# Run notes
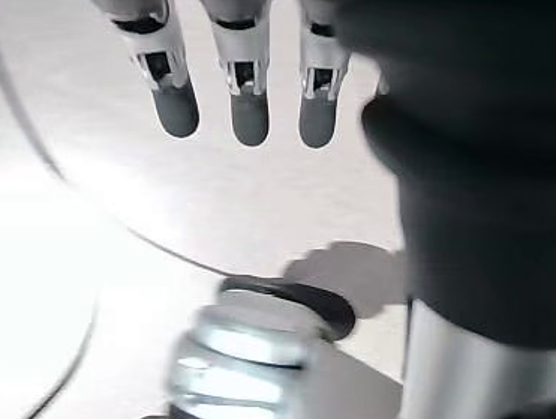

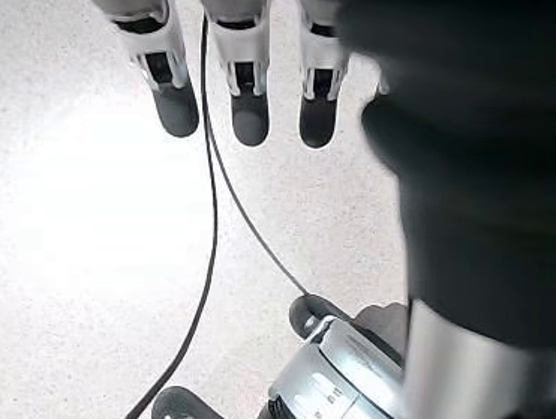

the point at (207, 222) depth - 59.6 cm.
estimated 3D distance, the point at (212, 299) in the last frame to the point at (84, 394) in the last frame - 20.7 cm.
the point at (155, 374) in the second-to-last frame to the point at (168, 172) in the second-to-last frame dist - 26.6 cm.
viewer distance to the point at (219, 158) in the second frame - 61.0 cm.
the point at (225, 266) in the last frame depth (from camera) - 59.4 cm.
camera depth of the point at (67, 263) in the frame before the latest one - 57.3 cm.
